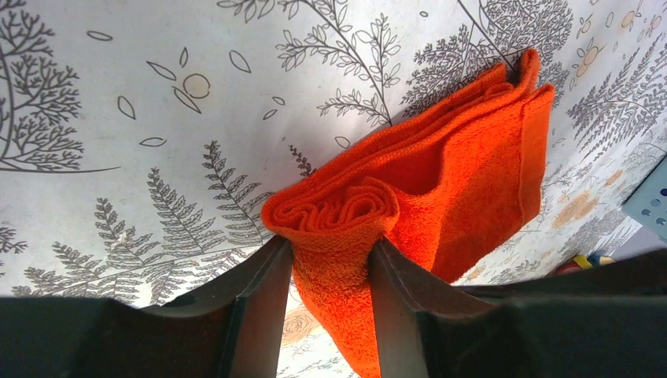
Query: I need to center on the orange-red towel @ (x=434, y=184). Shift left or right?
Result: right
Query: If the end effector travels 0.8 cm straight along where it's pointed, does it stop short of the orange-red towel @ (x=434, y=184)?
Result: yes
